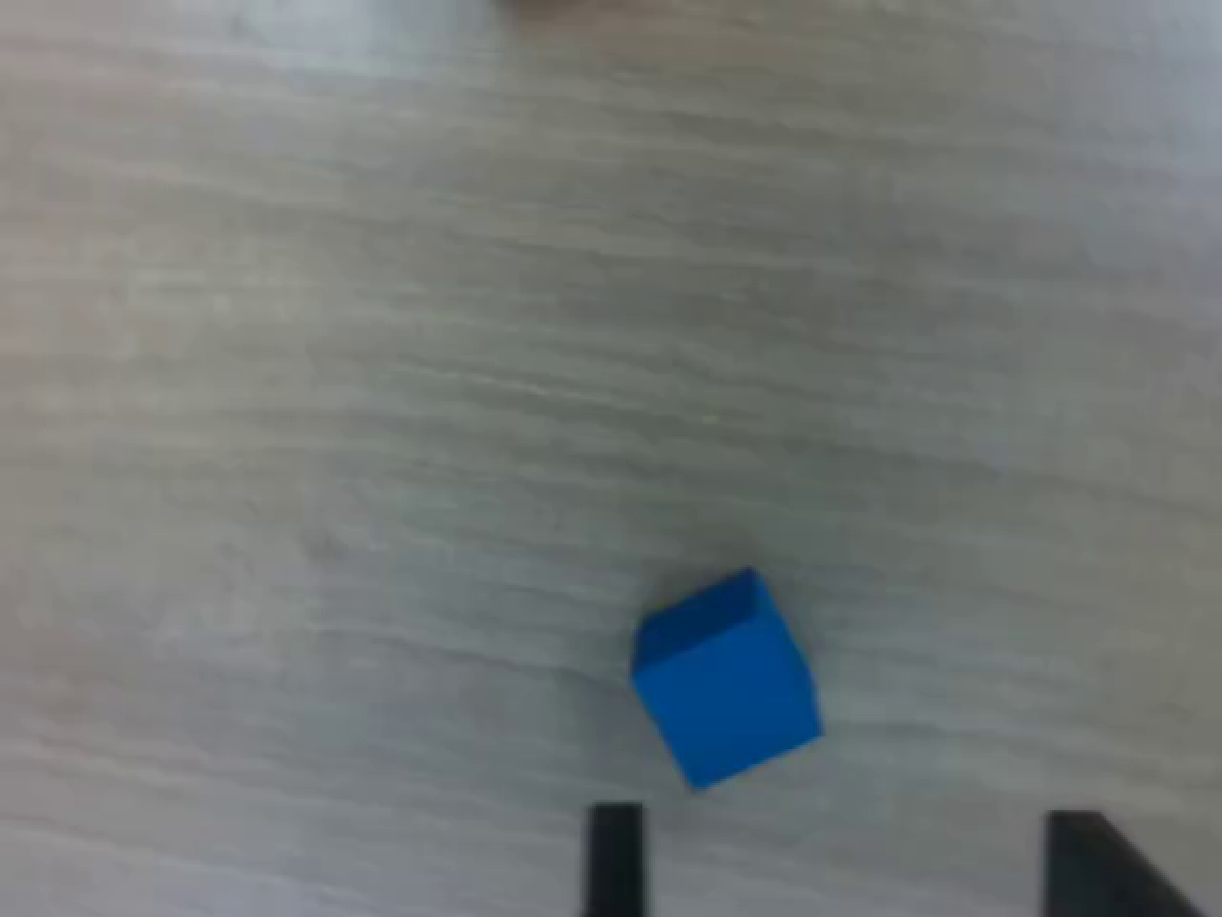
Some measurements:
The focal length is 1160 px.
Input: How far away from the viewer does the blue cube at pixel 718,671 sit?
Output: 20 centimeters
